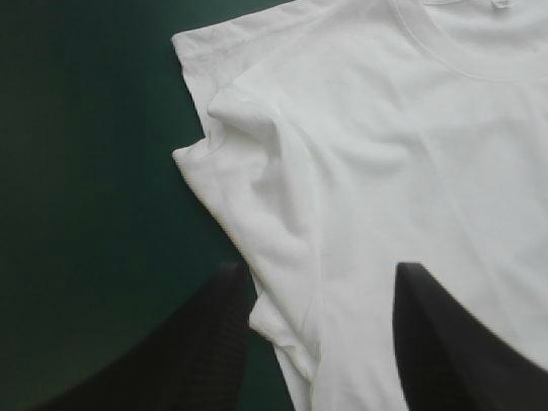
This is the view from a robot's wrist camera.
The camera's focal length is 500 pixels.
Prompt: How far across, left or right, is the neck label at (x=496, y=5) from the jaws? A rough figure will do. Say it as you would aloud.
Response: Fourteen centimetres right

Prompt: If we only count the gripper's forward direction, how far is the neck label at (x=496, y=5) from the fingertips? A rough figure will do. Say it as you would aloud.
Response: Thirty-three centimetres

